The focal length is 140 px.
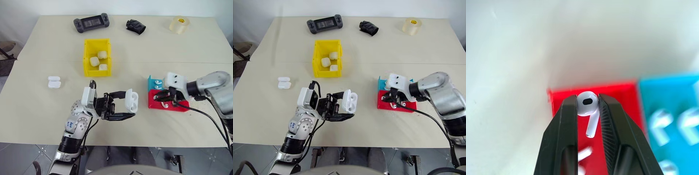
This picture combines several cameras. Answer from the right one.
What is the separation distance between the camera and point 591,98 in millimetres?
97

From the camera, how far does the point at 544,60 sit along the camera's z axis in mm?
166

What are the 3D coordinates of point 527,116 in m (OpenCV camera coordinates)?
(-0.058, 0.031, 0.155)

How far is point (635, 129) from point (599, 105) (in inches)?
1.46

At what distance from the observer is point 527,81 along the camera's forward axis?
162 millimetres

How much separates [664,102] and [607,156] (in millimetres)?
121

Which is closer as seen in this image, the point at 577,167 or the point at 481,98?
the point at 577,167

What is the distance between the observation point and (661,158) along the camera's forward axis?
0.499 ft

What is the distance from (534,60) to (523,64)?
0.01 metres

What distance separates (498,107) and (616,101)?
13.4 cm

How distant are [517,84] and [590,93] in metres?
0.10

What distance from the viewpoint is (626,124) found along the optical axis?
0.213 feet

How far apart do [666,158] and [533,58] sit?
184mm

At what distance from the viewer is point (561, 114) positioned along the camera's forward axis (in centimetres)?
7.1

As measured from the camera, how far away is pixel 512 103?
6.20 inches

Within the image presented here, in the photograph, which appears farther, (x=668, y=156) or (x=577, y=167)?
(x=668, y=156)

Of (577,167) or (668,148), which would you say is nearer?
(577,167)

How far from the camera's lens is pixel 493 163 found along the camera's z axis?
0.485 ft

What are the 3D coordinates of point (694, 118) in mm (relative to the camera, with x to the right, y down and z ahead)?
(128, 34, 159)

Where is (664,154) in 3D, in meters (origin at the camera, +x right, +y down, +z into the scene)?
(0.090, 0.072, 0.152)

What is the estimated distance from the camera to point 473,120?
155mm
